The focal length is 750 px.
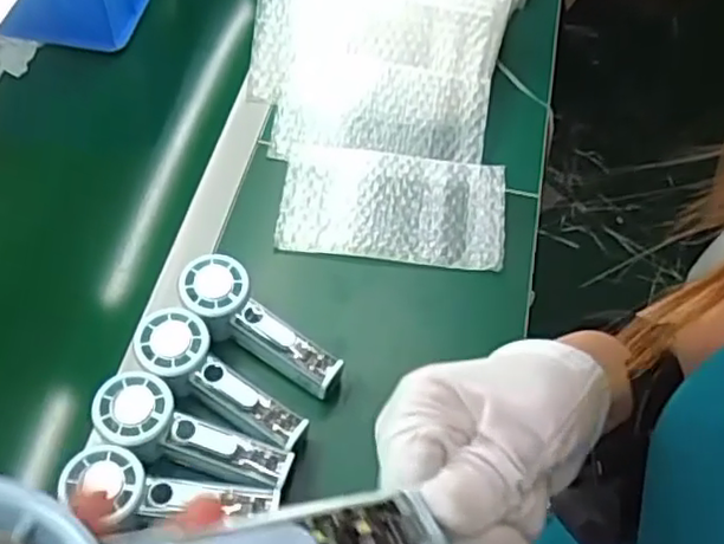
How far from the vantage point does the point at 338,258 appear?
0.704 meters

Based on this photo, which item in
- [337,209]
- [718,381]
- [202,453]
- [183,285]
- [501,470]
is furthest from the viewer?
[337,209]

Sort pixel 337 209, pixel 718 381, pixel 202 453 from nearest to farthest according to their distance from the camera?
pixel 718 381, pixel 202 453, pixel 337 209

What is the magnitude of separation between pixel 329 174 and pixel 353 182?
0.087ft

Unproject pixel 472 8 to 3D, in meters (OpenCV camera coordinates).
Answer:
(0.116, -0.275, 0.779)

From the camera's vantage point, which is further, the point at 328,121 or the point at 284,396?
the point at 328,121

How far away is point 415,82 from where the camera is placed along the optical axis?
2.568 feet

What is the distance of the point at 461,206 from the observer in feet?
2.419

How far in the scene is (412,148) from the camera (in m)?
0.772

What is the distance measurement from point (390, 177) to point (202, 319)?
249 millimetres

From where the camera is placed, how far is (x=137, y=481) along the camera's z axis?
53.2cm

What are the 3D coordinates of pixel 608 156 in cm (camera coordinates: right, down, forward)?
(62.5, -29.2, 188.7)

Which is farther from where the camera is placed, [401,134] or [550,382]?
[401,134]

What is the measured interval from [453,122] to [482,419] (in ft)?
1.909

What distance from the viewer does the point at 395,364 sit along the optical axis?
2.172ft

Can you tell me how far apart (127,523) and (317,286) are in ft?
0.862

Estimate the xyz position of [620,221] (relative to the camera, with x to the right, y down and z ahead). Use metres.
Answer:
(0.590, -0.115, 1.700)

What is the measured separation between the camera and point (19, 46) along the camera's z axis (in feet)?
2.809

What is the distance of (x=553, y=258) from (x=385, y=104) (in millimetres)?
961

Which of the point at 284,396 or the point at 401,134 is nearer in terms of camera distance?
the point at 284,396

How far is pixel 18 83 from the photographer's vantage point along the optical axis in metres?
0.850

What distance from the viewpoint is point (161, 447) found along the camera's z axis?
572 millimetres
